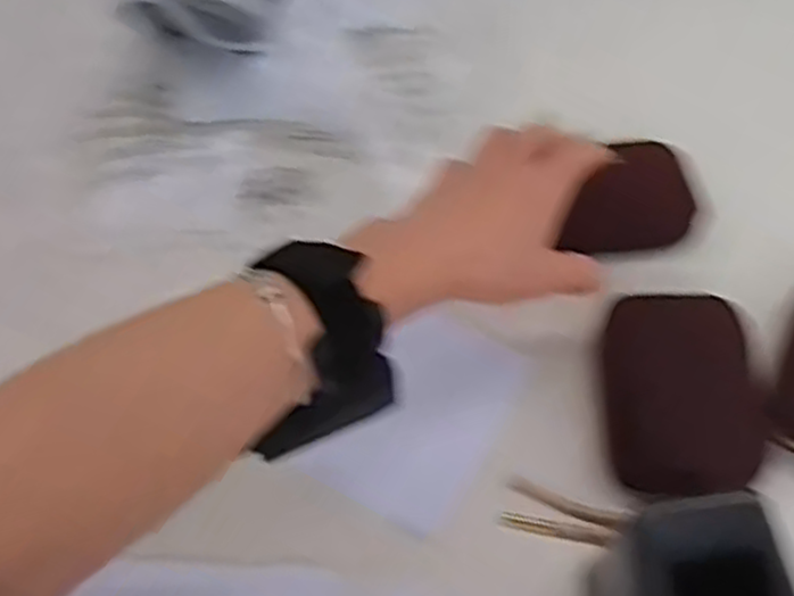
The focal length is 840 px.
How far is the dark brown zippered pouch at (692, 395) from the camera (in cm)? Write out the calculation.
Opposite edges: (682, 294), (682, 496)
True size ≈ 10.9 cm
Apparent size = 496 − 294 = 202 px
Depth = focal length × true size / apparent size = 840 × 10.9 / 202 = 45.3 cm
